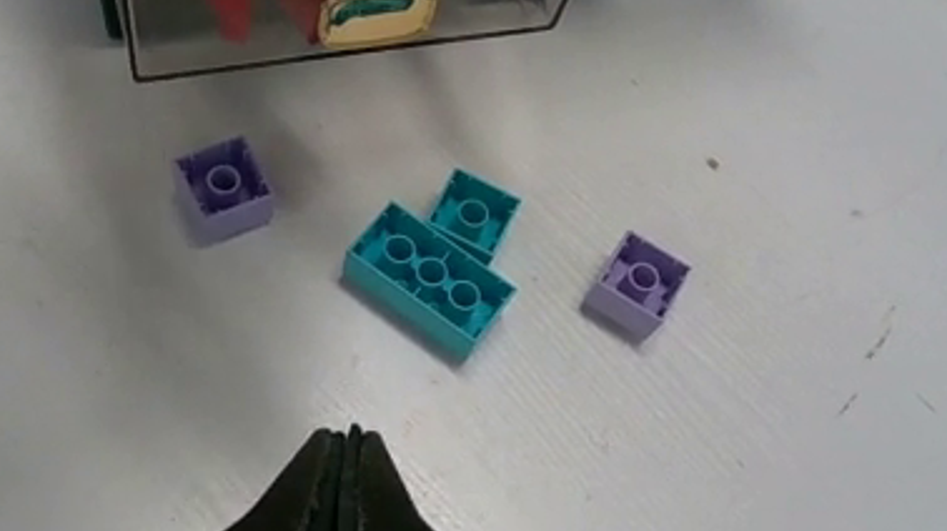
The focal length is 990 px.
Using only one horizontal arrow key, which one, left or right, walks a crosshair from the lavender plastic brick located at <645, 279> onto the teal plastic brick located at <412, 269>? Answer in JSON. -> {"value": "left"}
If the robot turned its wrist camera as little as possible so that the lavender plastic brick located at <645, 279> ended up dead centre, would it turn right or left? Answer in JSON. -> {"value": "right"}
